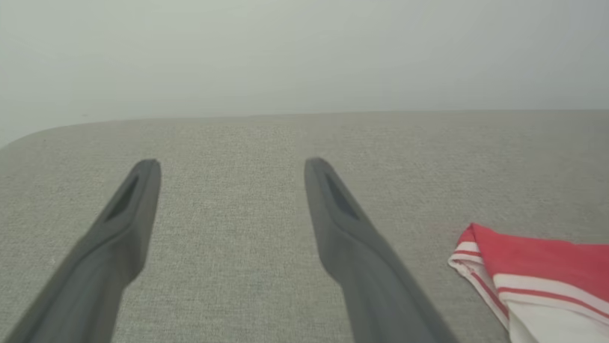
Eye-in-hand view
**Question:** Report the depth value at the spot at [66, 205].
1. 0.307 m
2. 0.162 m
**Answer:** 1.

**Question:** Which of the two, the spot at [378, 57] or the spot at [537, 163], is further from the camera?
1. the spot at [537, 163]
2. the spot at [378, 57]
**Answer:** 2.

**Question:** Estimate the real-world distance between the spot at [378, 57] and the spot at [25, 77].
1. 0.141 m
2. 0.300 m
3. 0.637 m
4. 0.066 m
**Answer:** 3.

